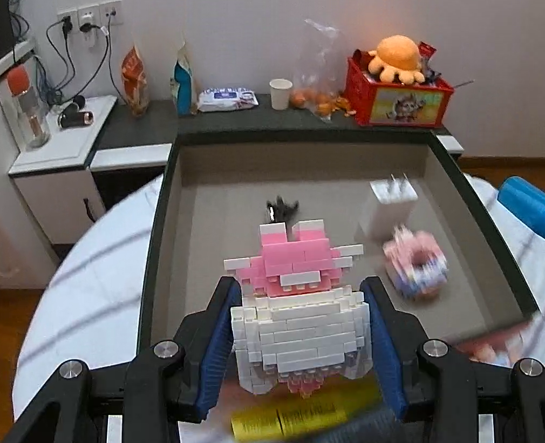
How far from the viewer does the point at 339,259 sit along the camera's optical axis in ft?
0.343

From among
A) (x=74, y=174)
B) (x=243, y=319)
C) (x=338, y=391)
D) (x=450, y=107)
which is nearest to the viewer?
(x=243, y=319)

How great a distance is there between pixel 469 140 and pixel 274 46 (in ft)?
3.503

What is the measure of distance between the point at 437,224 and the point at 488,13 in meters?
1.217

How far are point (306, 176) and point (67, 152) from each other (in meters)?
0.815

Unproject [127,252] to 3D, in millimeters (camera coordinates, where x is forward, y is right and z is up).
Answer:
(285, -134, -30)

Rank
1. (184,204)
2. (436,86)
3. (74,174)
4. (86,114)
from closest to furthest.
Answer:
(184,204)
(74,174)
(86,114)
(436,86)

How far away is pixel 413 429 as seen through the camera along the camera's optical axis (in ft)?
0.539

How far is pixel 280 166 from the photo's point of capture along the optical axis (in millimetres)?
348

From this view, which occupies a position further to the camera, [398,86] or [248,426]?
[398,86]

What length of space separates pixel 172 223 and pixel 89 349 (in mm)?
135

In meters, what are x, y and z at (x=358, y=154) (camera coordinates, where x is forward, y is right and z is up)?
(0.347, 0.092, 0.072)

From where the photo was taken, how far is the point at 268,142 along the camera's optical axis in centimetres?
32.9

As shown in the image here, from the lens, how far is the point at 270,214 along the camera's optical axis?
1.008 ft

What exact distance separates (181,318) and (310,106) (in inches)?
37.46

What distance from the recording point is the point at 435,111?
987 mm

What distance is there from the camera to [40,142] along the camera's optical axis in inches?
33.35

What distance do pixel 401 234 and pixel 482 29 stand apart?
126.4 centimetres

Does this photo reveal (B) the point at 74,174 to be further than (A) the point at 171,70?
No

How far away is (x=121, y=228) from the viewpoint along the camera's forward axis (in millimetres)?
304

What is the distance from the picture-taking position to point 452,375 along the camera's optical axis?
0.065 m

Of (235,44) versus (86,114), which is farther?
(235,44)

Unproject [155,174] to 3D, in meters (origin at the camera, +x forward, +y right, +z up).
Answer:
(0.903, -0.335, 0.131)
